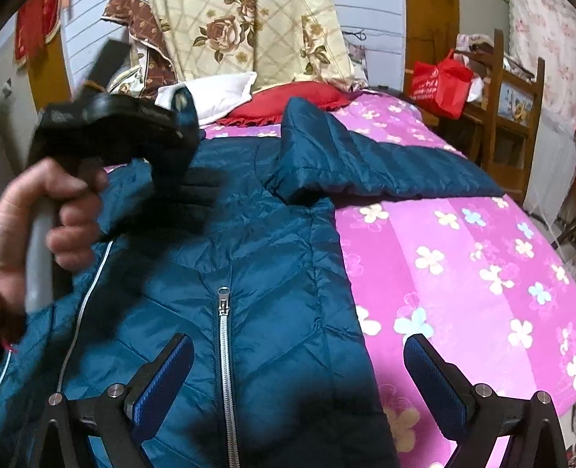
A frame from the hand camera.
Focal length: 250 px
Figure out whether pixel (281,432) or pixel (274,262) is nearer the camera. -> pixel (281,432)
distance camera pixel (495,240) -> approx. 10.2 inches
Depth estimate for pixel (197,182), please. -> approx. 14.9 inches
Estimate the camera's range to pixel (124,324). -> approx. 7.4 inches
Along the viewing direction, how far away is pixel (324,428)? -> approx. 4.8 inches
Give me the depth of pixel (224,222). -> approx. 11.5 inches
